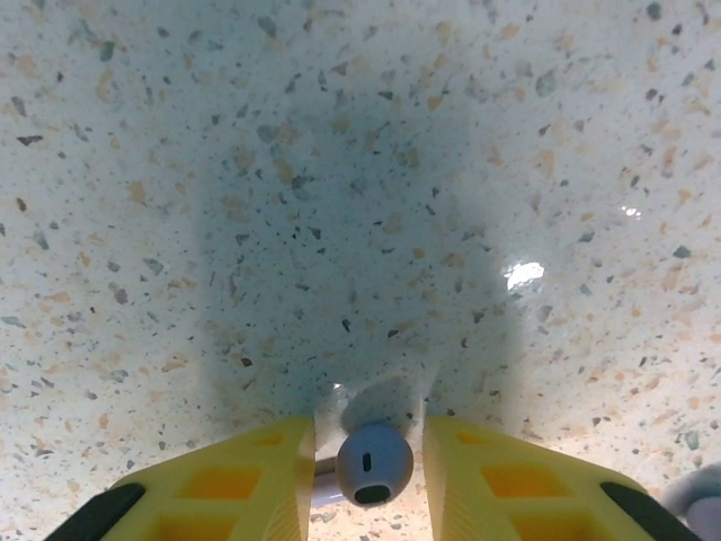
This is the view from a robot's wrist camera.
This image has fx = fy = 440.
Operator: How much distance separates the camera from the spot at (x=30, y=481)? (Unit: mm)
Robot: Looks like 101 mm.
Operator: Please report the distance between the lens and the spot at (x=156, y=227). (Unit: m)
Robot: About 0.079 m.
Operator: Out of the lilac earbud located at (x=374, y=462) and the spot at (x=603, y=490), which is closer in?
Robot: Going with the spot at (x=603, y=490).
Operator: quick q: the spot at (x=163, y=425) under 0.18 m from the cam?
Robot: Yes
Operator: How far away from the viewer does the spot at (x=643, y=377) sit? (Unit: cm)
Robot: Maybe 8.7 cm.
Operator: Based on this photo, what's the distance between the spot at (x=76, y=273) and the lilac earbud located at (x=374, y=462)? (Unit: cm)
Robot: Around 6.7 cm.
